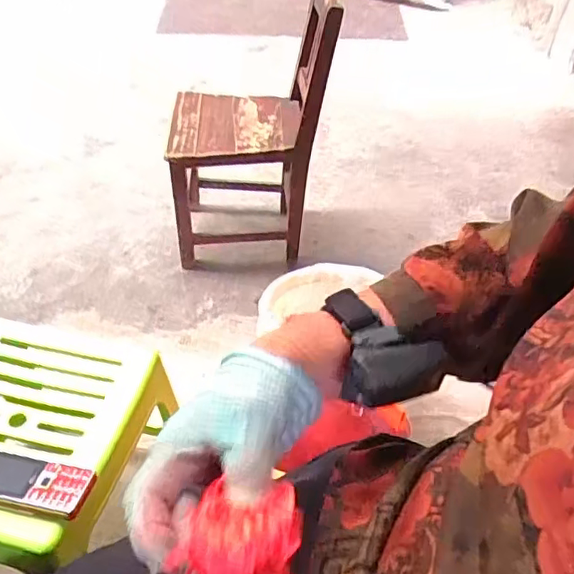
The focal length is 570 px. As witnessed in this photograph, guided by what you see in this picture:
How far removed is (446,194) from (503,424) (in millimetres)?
1386

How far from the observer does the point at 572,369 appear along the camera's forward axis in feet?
0.681

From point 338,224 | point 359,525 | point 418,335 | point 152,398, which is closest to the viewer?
point 359,525

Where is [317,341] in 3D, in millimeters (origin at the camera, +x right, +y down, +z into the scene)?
(20, 36, 375)

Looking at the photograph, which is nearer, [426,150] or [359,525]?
[359,525]

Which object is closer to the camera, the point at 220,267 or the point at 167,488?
the point at 167,488

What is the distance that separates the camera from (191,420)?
0.321 m

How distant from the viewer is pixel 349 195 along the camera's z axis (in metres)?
1.531

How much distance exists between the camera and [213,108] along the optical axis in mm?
1211

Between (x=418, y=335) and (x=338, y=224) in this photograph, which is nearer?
(x=418, y=335)

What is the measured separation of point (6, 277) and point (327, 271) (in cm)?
75.9

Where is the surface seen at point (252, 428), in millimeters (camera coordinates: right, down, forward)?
(-19, 79, 311)

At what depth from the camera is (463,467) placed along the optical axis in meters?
0.256

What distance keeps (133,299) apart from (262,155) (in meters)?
0.405

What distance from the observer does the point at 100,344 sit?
112.4 centimetres

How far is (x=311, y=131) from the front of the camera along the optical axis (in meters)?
1.080

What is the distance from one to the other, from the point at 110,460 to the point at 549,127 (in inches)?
59.95

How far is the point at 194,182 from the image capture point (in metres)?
1.386

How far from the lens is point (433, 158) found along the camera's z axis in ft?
5.202

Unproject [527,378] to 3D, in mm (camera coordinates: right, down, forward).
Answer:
(94, 36, 223)

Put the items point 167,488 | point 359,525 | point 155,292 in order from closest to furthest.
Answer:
point 167,488, point 359,525, point 155,292

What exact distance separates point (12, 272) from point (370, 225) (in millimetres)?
853

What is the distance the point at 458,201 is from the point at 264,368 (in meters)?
1.288
